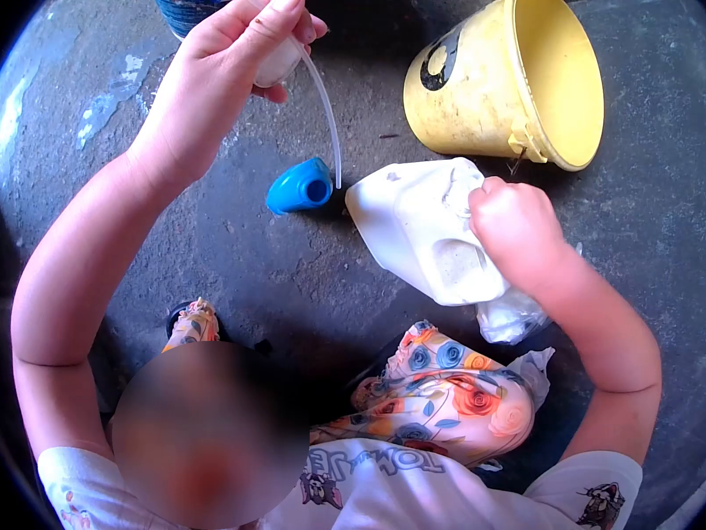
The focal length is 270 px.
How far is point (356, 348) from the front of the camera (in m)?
0.57

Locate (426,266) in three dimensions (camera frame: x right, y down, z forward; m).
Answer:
(0.088, 0.002, 0.315)

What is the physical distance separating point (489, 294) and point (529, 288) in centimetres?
15.9

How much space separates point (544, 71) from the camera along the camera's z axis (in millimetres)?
320

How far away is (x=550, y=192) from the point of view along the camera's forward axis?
1.847ft

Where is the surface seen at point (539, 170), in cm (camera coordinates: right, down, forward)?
(51.6, -26.0, 58.8)

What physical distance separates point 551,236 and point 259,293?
17.41 inches

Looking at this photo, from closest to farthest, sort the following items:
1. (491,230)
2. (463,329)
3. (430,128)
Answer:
(491,230), (430,128), (463,329)

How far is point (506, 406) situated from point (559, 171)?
614 millimetres

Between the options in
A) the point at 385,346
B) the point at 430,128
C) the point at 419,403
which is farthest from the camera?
the point at 385,346

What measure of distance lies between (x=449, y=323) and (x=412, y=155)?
0.41 metres

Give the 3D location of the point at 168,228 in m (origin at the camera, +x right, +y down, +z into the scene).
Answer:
(-0.314, -0.058, 0.378)

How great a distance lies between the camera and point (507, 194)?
0.17m

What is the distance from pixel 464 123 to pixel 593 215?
1.460 feet

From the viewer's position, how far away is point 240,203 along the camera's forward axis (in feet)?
1.35

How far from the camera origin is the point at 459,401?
27.3 centimetres

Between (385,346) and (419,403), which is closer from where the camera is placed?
(419,403)

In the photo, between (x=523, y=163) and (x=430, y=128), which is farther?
(x=523, y=163)

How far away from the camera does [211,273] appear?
423 mm

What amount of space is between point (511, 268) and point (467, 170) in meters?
0.14

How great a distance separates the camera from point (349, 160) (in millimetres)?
459

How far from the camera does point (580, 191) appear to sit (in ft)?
1.58

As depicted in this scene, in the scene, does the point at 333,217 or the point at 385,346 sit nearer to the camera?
the point at 333,217
